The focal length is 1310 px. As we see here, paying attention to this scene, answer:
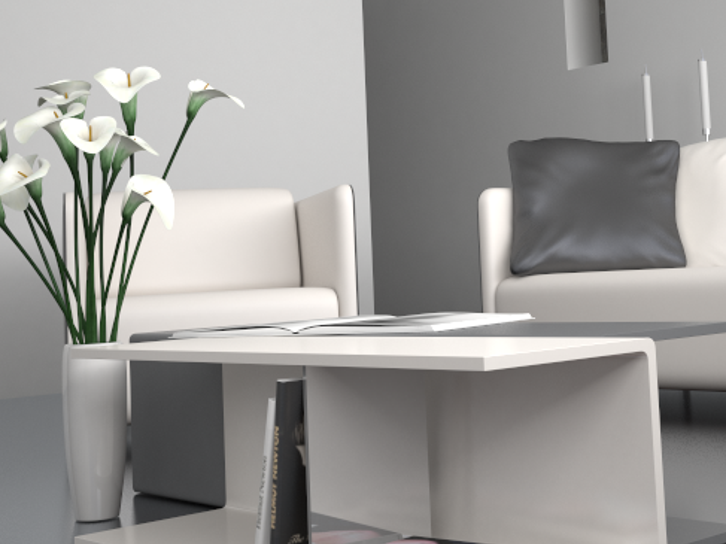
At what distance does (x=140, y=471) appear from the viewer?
2.69m

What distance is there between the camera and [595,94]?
23.0 ft

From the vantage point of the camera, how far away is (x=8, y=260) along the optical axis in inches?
209

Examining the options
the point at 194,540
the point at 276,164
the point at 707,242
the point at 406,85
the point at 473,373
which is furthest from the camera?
the point at 406,85

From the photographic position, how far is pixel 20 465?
327 centimetres

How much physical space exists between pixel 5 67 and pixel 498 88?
321 cm

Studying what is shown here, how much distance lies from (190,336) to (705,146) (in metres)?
2.30

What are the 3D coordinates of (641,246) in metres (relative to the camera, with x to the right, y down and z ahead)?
(0.85, -0.07, 3.95)

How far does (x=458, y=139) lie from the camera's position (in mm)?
7946

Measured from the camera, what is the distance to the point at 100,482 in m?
2.42

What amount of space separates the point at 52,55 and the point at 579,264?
254cm

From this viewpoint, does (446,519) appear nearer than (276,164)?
Yes

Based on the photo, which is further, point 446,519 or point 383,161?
point 383,161

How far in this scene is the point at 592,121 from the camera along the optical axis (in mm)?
7032

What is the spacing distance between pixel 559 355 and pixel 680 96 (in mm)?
5277

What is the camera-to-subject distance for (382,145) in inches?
337

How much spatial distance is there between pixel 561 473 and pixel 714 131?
4933 millimetres

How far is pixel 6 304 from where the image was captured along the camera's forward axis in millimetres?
5298

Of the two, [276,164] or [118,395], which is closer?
[118,395]

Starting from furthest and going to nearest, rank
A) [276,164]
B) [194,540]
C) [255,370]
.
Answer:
[276,164] > [255,370] > [194,540]

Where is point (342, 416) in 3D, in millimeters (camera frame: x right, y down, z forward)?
(-26, 192, 1800)

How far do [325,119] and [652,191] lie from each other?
2456mm

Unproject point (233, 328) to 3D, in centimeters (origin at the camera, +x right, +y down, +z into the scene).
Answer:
(-22, 10, 235)
